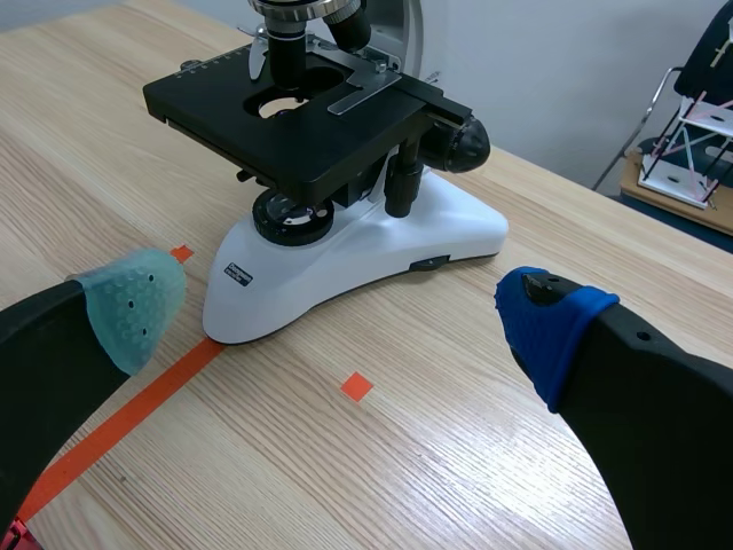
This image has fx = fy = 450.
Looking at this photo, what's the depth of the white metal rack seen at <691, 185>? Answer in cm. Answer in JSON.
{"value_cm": 104}

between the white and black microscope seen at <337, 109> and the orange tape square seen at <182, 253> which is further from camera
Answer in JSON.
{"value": "orange tape square"}

